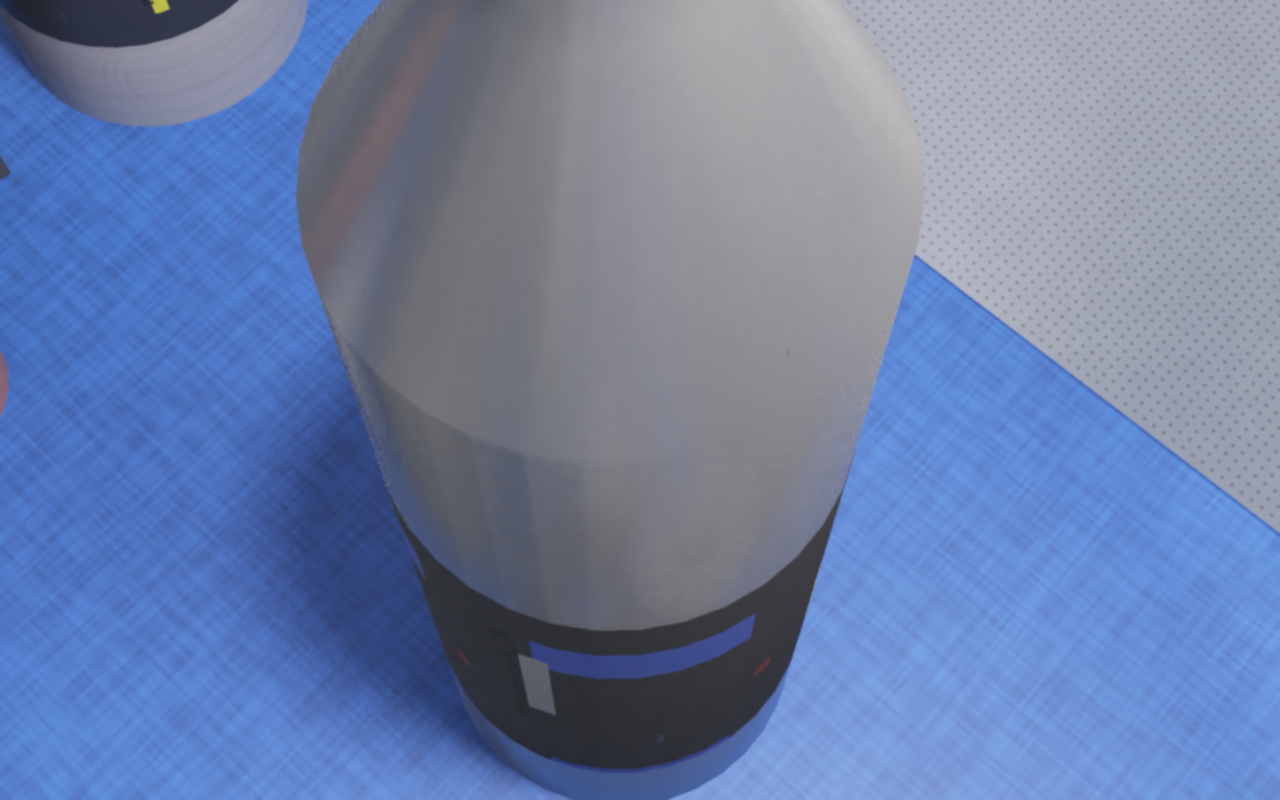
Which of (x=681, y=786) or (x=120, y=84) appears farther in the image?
(x=120, y=84)

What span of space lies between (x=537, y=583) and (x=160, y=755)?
0.204m

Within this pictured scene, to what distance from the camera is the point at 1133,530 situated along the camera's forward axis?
476 millimetres

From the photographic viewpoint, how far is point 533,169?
20.8cm

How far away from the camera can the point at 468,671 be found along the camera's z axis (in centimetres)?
38.1

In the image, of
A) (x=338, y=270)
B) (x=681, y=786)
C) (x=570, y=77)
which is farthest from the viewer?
(x=681, y=786)

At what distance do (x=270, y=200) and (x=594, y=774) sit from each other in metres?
0.201

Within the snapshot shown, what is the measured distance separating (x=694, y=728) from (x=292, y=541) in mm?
141

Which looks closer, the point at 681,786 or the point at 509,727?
the point at 509,727

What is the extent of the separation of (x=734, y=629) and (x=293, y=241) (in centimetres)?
23.6

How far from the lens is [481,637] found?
1.105 feet

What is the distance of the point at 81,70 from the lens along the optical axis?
1.647 feet

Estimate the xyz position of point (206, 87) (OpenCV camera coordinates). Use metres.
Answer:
(-0.125, -0.090, 0.515)

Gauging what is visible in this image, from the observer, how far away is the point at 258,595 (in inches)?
18.43

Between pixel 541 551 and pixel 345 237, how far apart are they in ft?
0.202

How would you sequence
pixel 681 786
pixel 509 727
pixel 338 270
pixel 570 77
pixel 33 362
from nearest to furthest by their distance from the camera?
pixel 570 77 → pixel 338 270 → pixel 509 727 → pixel 681 786 → pixel 33 362

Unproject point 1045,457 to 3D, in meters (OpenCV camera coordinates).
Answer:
(0.110, 0.016, 0.485)

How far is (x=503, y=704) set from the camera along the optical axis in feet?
1.251

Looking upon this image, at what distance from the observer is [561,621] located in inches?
11.94

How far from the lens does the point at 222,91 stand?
1.707 feet

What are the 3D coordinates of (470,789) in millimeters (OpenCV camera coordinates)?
(-42, 97, 448)

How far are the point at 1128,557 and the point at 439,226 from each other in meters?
0.304

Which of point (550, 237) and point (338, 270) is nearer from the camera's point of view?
point (550, 237)
